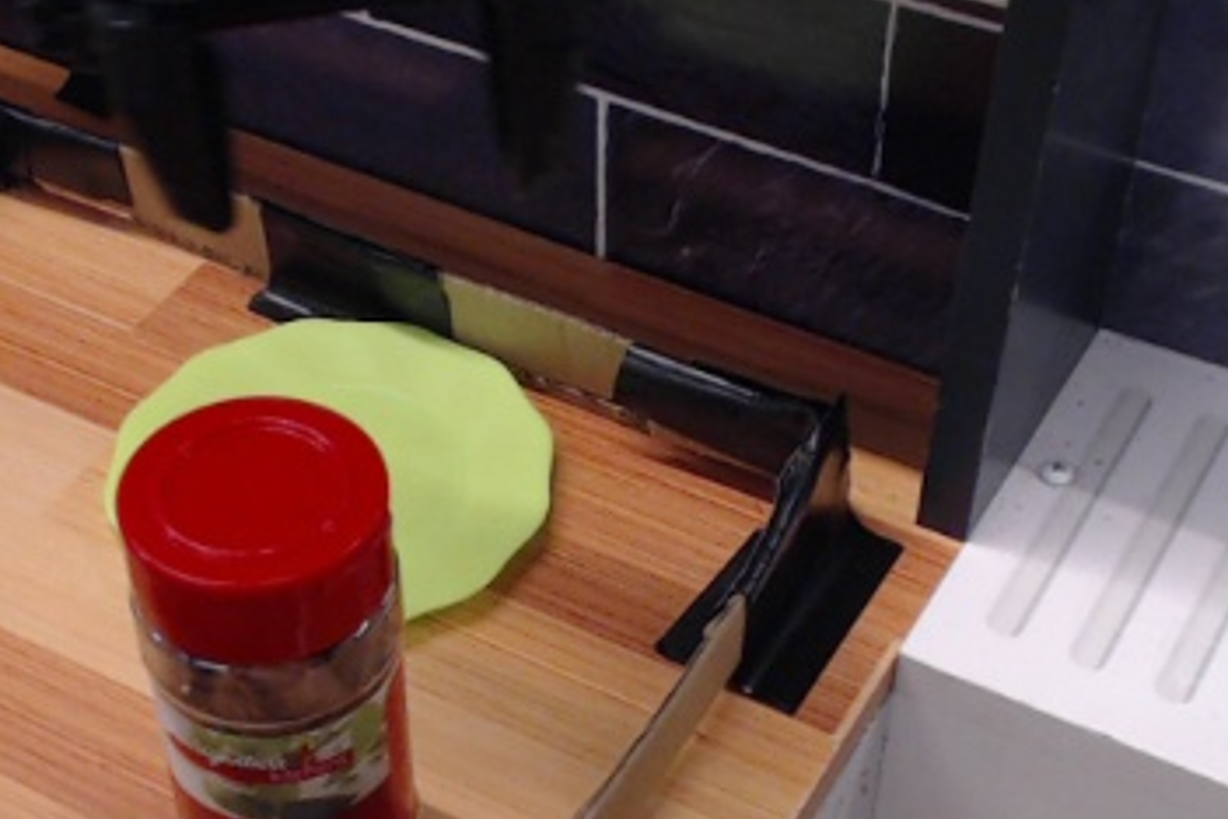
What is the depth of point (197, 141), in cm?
35.7
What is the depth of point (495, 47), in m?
0.38
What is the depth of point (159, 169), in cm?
36.1
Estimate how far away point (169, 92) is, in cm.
34.8
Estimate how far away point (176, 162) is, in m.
0.36
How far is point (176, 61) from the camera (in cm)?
34.3
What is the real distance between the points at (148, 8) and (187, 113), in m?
0.02
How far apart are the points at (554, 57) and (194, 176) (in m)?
0.07
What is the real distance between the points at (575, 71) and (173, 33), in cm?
6.8
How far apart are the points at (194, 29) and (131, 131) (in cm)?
2.1
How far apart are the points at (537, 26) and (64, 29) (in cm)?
7.7
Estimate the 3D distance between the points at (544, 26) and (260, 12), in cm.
4.7
